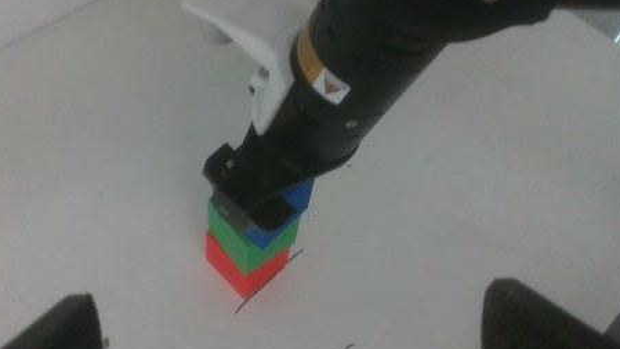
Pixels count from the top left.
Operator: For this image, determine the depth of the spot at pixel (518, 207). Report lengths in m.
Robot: 0.605 metres
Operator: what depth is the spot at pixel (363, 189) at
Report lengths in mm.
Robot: 600 millimetres
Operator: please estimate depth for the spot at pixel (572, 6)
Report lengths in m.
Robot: 0.225 metres
